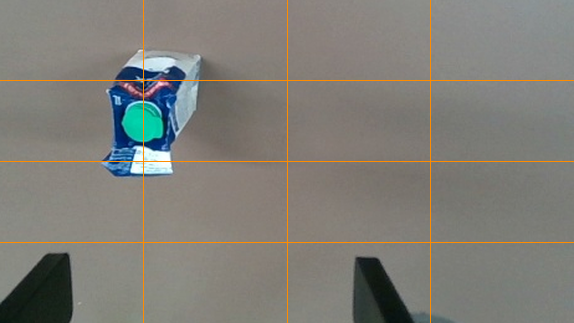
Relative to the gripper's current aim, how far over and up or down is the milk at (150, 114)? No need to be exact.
Left 7 centimeters / up 2 centimeters.
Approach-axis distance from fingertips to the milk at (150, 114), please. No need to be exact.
24 centimeters.
